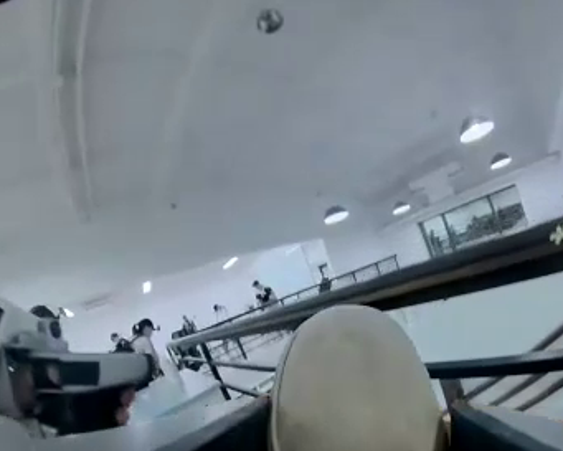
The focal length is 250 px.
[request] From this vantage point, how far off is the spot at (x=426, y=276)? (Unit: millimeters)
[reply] About 381 millimeters.
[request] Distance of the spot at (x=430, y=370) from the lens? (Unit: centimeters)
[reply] About 40.2 centimeters.
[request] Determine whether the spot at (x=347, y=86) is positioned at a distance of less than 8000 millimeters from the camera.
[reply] Yes.
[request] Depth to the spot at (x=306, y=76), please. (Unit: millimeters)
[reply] About 2996 millimeters.
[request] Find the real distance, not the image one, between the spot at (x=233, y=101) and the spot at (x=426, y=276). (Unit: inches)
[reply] About 128.7 inches.
